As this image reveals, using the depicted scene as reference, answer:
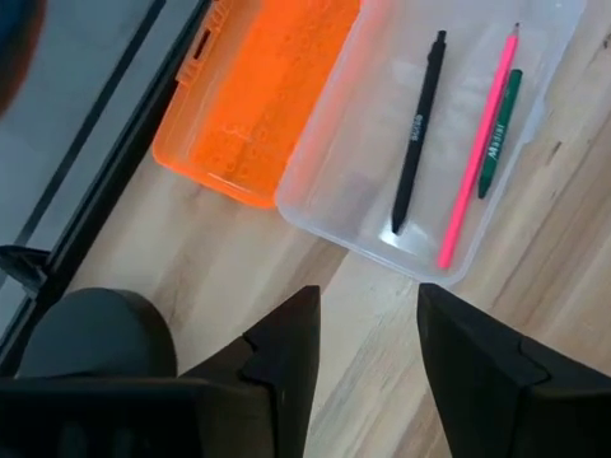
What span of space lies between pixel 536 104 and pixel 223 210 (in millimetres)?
243

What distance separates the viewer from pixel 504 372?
0.060 metres

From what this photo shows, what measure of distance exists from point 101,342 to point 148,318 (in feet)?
0.140

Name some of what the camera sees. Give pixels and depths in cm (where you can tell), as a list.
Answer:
- clear box (344, 191)
- green pen (502, 117): 25.5 cm
- pink pencil (479, 152): 25.8 cm
- orange lid (262, 94): 34.9 cm
- black pen (418, 134): 27.4 cm

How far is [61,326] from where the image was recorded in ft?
1.184

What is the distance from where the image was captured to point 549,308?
22.9cm

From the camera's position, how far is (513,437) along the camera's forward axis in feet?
0.189

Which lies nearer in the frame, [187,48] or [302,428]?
[302,428]

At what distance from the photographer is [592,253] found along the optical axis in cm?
22.5

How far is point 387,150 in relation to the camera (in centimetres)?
29.1

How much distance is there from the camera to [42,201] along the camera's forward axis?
74.45 inches

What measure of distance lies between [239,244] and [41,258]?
0.225 meters

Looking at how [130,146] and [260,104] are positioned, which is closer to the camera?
[260,104]

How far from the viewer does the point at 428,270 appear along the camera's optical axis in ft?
0.860

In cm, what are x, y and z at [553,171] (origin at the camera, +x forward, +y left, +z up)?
(24.3, -15.3, 3.6)

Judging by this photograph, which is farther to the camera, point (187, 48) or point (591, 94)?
point (187, 48)

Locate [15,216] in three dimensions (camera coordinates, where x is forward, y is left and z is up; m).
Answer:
(1.953, 1.312, 0.054)

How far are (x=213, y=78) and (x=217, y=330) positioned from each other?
21.4cm
